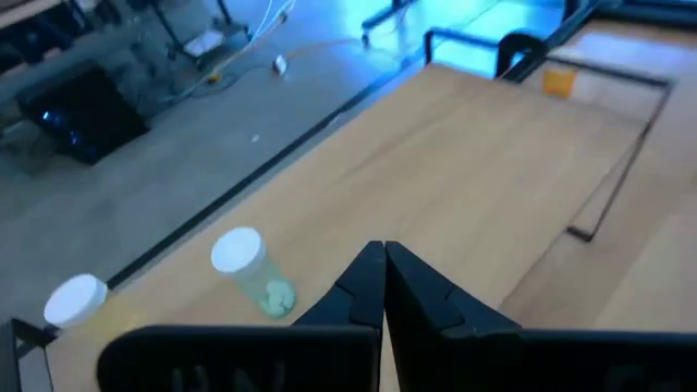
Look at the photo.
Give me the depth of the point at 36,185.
2.18 m.

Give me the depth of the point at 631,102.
0.46 m.

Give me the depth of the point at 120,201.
1.88 m.

